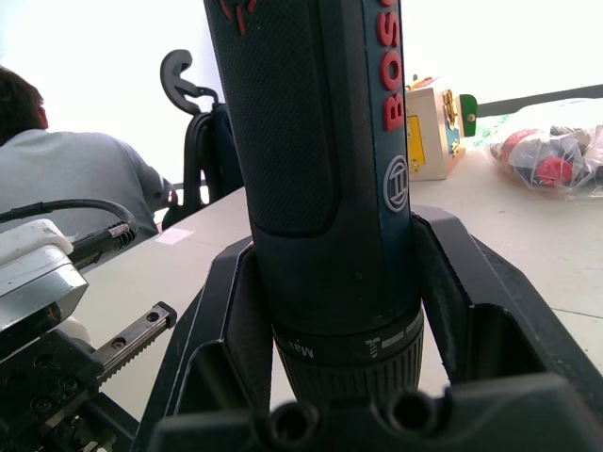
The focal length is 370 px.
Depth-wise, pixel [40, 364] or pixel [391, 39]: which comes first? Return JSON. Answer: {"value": "pixel [391, 39]"}
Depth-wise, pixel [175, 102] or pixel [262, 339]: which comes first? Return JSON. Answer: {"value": "pixel [262, 339]"}
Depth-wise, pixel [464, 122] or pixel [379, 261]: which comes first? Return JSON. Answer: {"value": "pixel [379, 261]"}
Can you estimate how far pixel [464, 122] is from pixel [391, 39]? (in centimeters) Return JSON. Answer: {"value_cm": 58.5}
